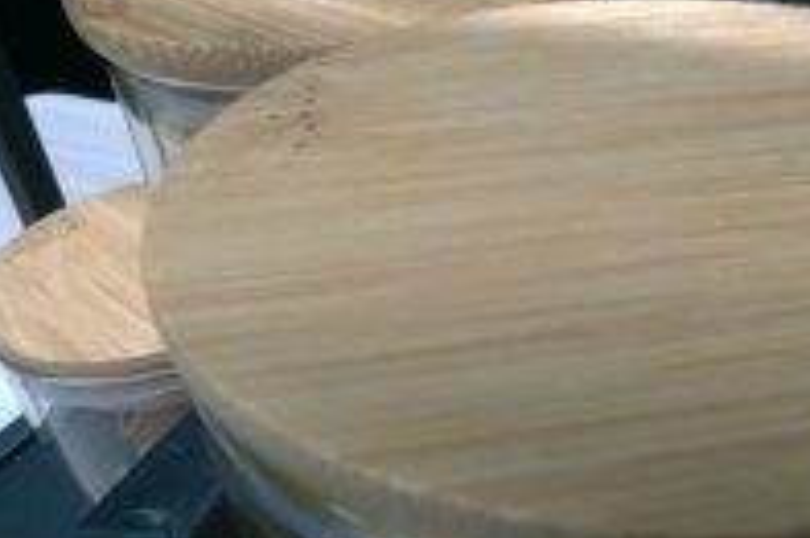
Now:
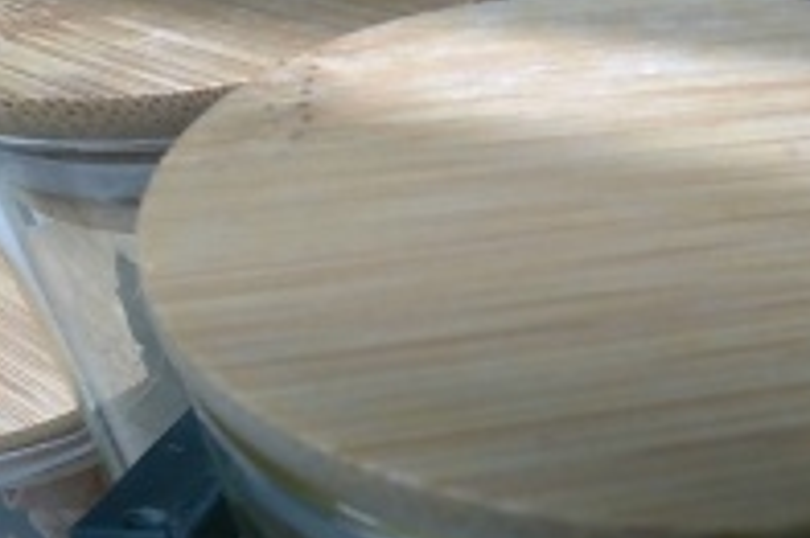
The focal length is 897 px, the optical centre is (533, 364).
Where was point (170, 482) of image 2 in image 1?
on the gripper
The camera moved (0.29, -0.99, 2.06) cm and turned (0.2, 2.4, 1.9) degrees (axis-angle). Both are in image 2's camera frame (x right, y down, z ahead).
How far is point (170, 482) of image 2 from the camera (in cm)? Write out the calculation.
Same point in image 1: it moves with the camera, so can't triangulate
Depth ≈ 7.2 cm
